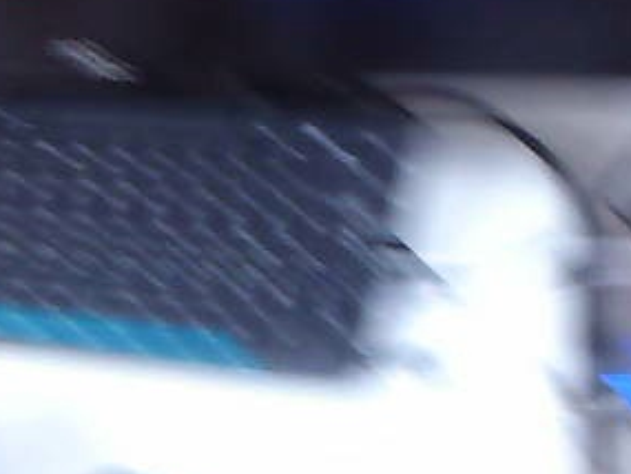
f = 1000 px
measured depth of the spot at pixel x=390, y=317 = 17.0 in.
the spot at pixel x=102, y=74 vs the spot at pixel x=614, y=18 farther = The spot at pixel x=102, y=74.
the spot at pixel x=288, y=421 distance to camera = 15.9 in.
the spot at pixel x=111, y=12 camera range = 18.2 in.
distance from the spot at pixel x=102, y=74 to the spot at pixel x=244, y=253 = 4.6 in.
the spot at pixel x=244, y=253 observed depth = 17.6 in.
